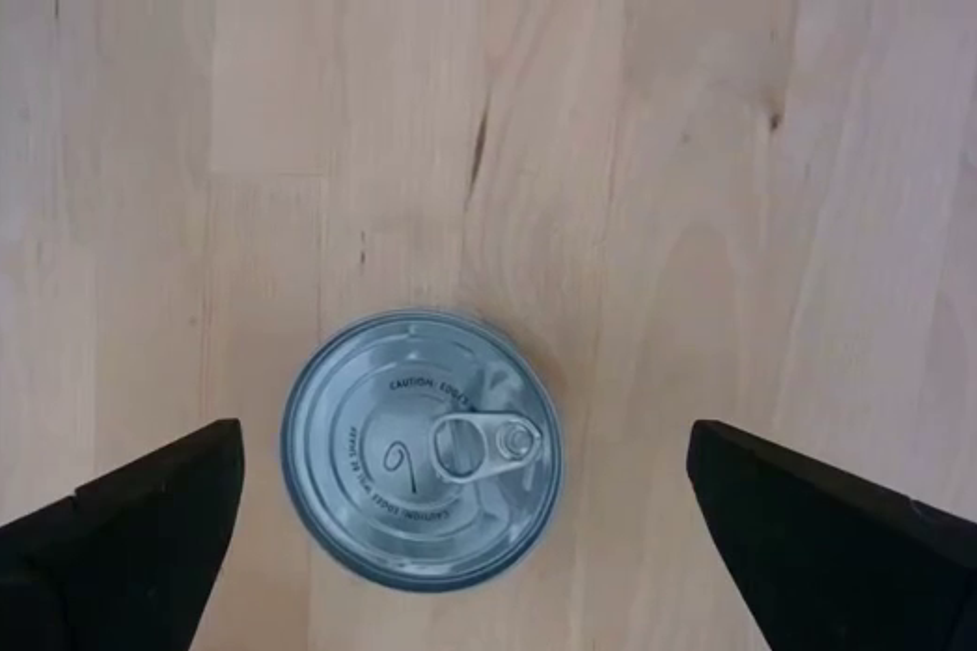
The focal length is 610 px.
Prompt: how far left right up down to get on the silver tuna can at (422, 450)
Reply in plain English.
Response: 0.5 cm left and 3.3 cm down in the gripper's frame.

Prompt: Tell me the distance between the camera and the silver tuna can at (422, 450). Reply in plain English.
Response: Roughly 17.3 cm.

